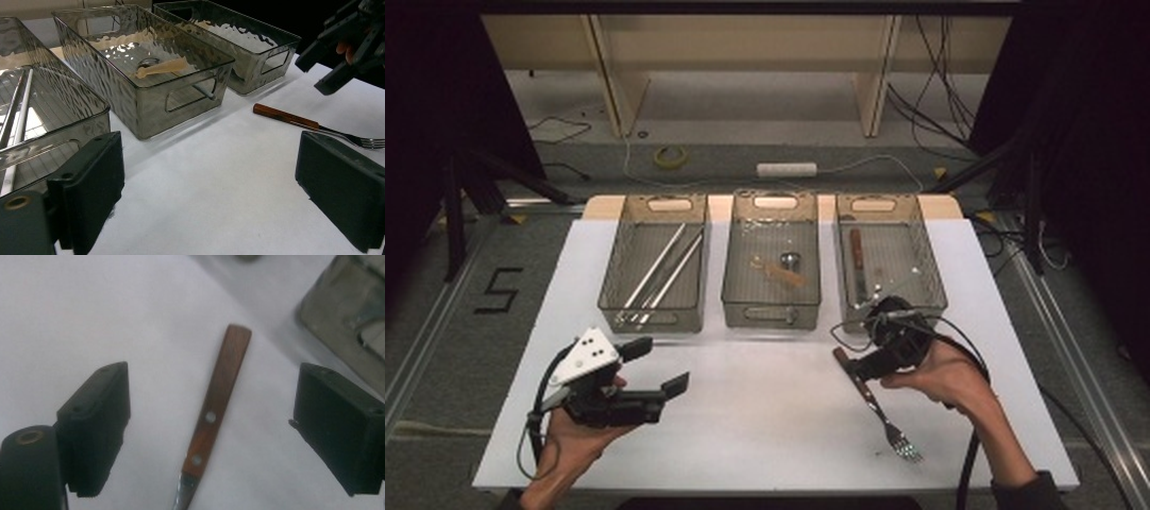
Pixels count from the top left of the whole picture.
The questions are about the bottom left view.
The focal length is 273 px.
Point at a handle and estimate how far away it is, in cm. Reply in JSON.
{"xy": [218, 385], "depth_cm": 17.3}
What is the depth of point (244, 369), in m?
0.179
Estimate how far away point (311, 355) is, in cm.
17.8
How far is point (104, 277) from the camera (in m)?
0.197
